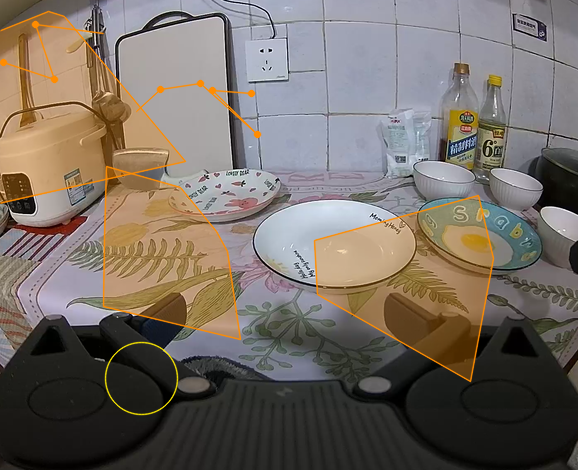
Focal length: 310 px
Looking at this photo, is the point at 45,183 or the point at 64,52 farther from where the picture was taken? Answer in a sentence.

The point at 64,52 is the farther one.

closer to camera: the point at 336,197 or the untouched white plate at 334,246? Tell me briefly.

Going with the untouched white plate at 334,246.

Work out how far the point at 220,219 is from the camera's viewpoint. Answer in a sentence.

I'd estimate 475 millimeters.

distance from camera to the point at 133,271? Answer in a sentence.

That's 389 millimeters.

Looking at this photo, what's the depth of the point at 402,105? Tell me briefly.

About 598 millimeters from the camera.

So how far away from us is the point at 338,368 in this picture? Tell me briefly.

Around 283 millimeters.

